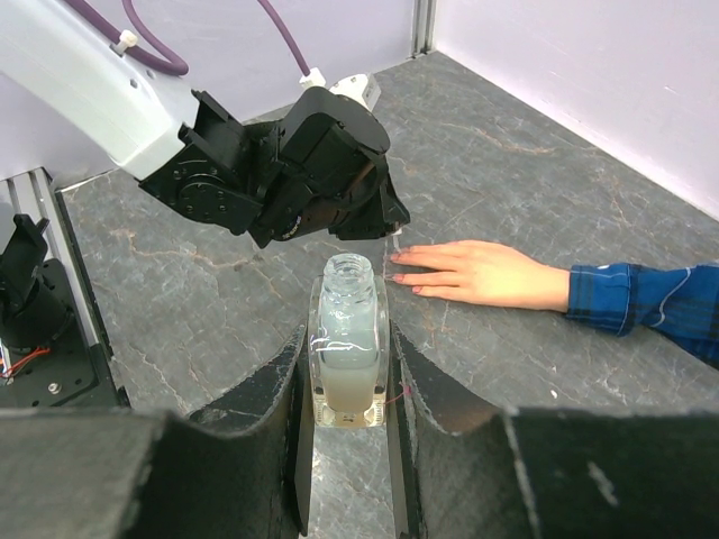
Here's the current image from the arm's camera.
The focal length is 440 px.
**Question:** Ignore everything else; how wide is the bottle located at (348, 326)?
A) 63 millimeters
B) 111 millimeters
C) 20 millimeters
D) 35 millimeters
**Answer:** C) 20 millimeters

